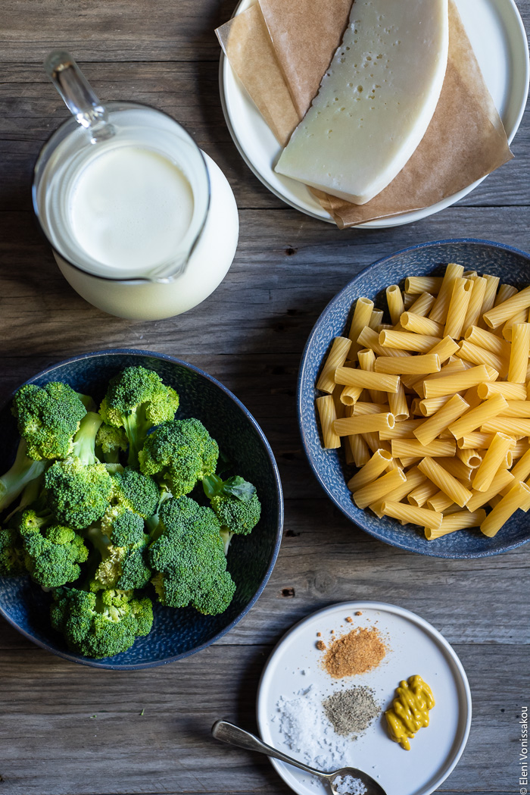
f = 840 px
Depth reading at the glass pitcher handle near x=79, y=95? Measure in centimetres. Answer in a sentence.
The camera is 43.4 centimetres from the glass pitcher handle near x=79, y=95.
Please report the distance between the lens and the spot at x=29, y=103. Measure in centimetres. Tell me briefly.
Roughly 59.4 centimetres.
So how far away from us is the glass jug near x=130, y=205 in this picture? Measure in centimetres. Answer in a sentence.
The depth is 46.2 centimetres.
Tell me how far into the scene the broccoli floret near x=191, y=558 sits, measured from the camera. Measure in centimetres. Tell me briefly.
Depth: 55.1 centimetres.
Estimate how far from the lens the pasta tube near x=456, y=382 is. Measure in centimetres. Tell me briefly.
Roughly 56.0 centimetres from the viewpoint.
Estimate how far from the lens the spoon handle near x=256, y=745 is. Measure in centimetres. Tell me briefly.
60.5 centimetres from the camera.
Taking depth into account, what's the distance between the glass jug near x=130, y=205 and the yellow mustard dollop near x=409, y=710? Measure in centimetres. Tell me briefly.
Estimated: 41.2 centimetres.
